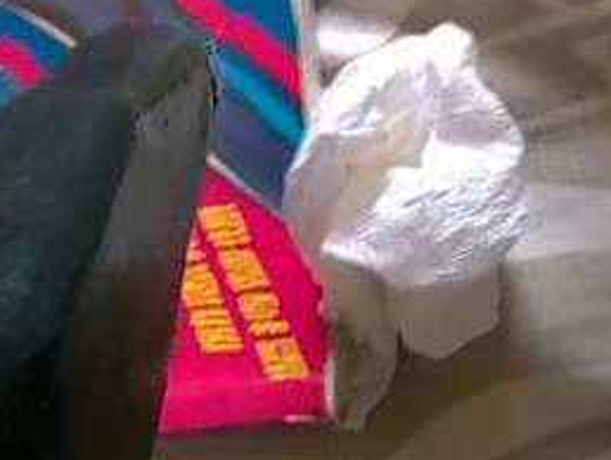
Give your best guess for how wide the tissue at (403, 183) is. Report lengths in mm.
30 mm

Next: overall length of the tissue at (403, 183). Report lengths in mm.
46 mm

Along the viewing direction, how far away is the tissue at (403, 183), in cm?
12.7 cm

